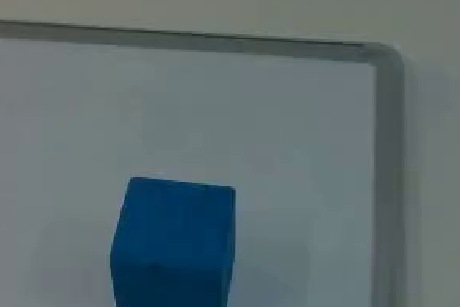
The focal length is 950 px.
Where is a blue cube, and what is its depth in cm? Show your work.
Position in the image: (176, 235)
Endpoints: (112, 247), (232, 260)
Span in the image = sqrt((232 - 112)**2 + (260 - 247)**2) = 121 px
Real span ~ 5.2 cm
Depth = focal length * real span / span in the image = 950 * 5.2 / 121 = 40.8 cm
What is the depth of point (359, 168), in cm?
51.6
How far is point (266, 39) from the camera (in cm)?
58.5
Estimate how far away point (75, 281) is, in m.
0.464
